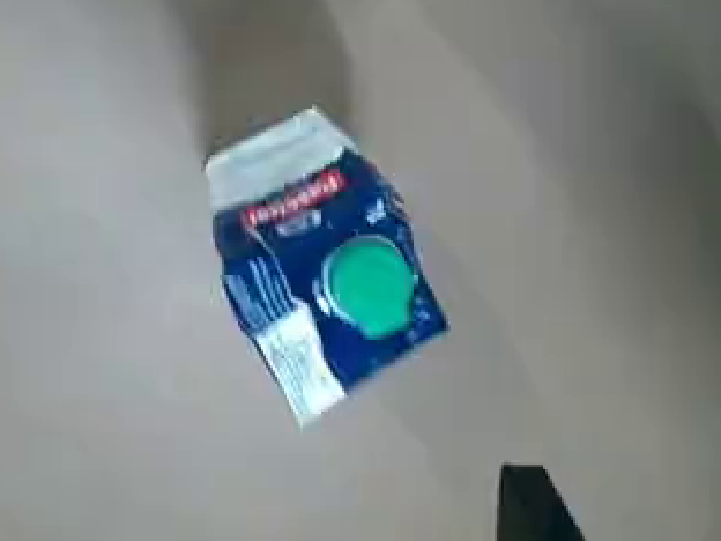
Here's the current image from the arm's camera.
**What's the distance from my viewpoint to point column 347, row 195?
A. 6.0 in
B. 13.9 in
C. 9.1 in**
B

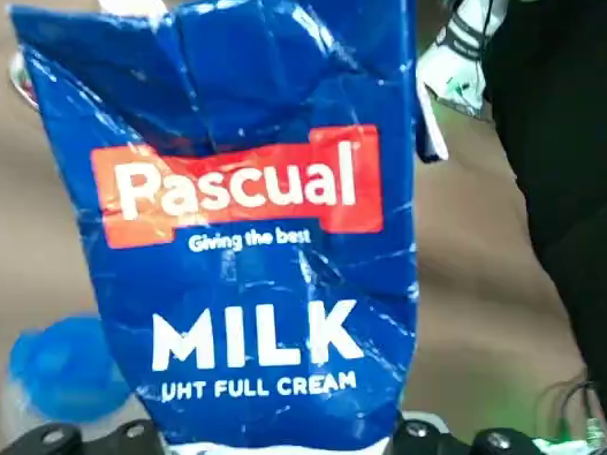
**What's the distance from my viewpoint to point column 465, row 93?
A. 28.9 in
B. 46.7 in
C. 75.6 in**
B

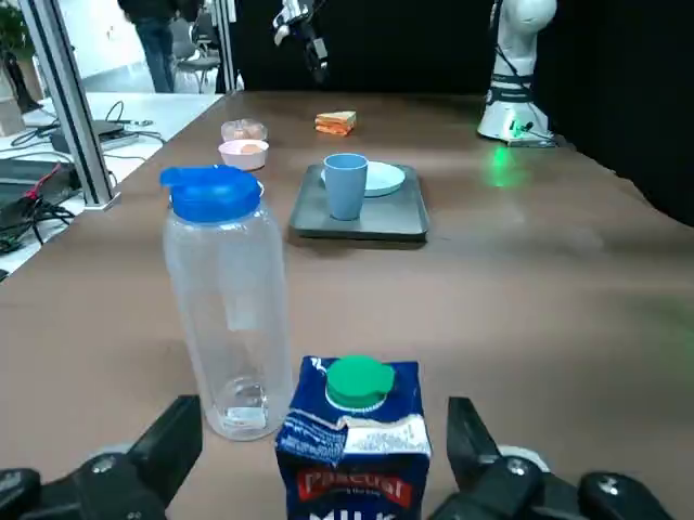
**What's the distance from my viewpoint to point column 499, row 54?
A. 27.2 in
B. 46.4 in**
B

